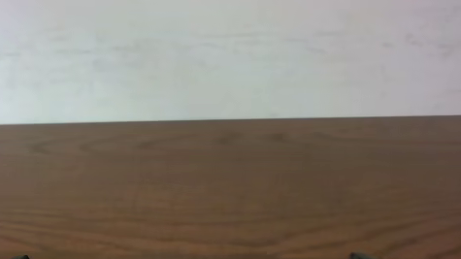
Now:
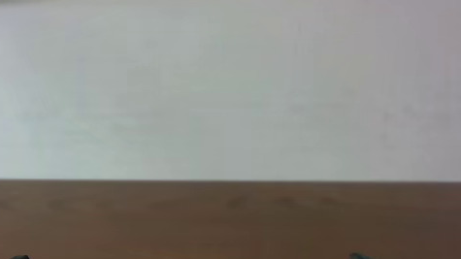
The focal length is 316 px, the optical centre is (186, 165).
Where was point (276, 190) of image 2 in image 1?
[266, 129]
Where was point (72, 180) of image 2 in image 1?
[54, 125]
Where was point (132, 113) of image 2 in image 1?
[114, 48]
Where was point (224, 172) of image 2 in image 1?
[213, 111]
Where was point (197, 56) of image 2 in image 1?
out of view
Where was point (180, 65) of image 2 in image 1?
out of view
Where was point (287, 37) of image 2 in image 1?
out of view
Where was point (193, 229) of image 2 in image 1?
[182, 168]
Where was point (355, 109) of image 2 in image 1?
[351, 40]
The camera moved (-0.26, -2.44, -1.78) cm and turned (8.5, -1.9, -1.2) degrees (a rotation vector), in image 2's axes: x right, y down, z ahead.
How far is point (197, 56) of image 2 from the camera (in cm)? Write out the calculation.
Same point in image 1: out of view, so can't triangulate
Estimated depth ≈ 55.9 cm
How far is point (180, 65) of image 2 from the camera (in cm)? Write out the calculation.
Same point in image 1: out of view, so can't triangulate
Estimated depth ≈ 56.8 cm
